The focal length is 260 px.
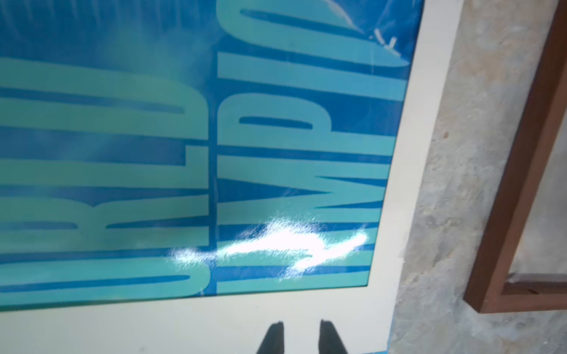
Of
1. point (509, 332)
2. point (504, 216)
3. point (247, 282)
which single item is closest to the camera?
point (247, 282)

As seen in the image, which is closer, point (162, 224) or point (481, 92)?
point (162, 224)

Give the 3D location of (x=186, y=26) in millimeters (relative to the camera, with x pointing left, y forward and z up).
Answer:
(41, 116, 60)

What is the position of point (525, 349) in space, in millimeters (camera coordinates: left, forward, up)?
(-240, 226, -159)

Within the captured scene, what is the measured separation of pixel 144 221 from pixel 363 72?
0.432 feet

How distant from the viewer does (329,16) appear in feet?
0.413

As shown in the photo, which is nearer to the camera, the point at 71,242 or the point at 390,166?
the point at 71,242

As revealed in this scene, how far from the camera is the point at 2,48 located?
10.6 centimetres

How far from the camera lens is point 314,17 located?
0.125 meters

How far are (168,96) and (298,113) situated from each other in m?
0.060

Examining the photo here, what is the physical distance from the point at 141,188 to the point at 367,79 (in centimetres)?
12.4

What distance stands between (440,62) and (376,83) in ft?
0.139

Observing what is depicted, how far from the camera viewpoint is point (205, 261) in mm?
139

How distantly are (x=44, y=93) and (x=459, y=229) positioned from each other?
0.794ft

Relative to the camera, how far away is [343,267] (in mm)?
159

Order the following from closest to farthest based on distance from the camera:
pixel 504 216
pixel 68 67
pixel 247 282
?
pixel 68 67 → pixel 247 282 → pixel 504 216

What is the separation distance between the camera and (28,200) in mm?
118

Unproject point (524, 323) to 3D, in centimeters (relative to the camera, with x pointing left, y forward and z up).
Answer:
(-22.8, 21.7, -12.9)

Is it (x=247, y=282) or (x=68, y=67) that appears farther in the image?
(x=247, y=282)

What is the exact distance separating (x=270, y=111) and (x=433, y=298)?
178 mm

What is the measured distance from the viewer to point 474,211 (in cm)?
17.5

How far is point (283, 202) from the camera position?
0.464 feet

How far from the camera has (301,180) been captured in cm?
14.1
